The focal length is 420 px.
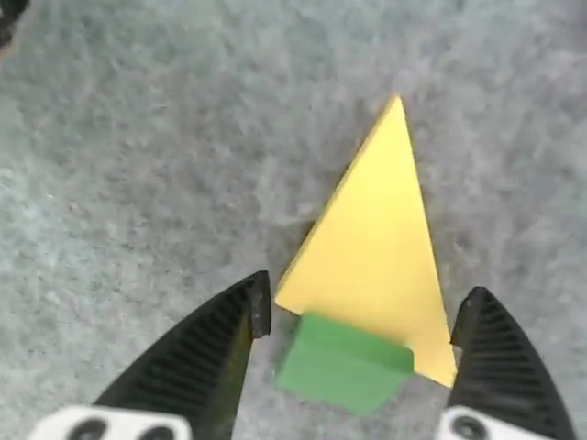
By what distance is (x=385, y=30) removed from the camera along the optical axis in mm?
102

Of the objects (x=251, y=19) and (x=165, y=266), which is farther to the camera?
(x=165, y=266)

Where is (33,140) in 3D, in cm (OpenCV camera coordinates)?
(-7.2, -2.1, 11.9)

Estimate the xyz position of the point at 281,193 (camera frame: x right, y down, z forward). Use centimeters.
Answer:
(-0.2, -0.6, 12.2)

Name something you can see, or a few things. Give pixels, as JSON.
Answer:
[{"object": "yellow triangle", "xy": [376, 230]}]

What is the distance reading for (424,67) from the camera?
10.5 cm

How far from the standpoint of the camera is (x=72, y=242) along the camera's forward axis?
134mm

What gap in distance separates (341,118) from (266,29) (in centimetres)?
2.9

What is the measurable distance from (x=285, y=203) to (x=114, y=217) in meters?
0.05

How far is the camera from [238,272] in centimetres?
13.6

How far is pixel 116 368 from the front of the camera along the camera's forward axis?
0.519ft

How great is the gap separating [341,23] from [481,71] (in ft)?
0.12

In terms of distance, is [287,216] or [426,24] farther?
[287,216]

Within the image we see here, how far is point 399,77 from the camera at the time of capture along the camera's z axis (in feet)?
0.35

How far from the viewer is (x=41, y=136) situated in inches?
4.63

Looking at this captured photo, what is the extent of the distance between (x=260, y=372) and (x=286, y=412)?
23 mm

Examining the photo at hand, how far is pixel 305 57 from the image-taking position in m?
0.11

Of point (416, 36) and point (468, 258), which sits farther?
point (468, 258)
